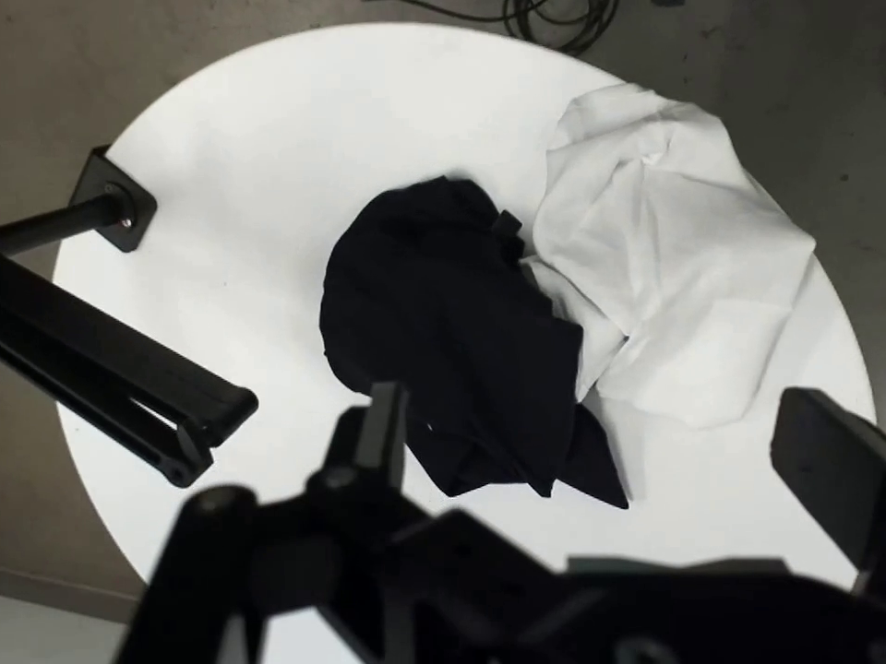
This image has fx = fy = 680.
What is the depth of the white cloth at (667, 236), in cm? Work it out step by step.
Real size: about 24.8 cm
Endpoints: (613, 398), (709, 115)
Apparent size = sqrt((709 - 613)^2 + (398 - 115)^2) = 299 px
Depth = focal length * real size / apparent size = 680 * 24.8 / 299 = 56.4 cm
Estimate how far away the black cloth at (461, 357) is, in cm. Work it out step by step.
Real size: about 31.2 cm
Endpoints: (370, 203), (543, 495)
Apparent size = sqrt((543 - 370)^2 + (495 - 203)^2) = 339 px
Depth = focal length * real size / apparent size = 680 * 31.2 / 339 = 62.6 cm
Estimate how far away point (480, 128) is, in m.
0.59
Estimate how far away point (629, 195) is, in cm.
53.5
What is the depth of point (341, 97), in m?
0.62
